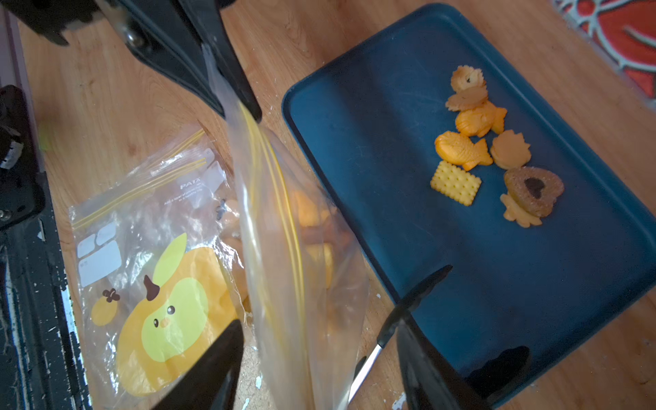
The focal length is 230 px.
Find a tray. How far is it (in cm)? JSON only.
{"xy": [355, 106], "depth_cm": 29.4}
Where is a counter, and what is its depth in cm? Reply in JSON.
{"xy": [107, 88], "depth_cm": 33.1}
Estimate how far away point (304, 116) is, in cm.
29.7
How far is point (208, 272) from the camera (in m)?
0.223
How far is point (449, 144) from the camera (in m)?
0.256
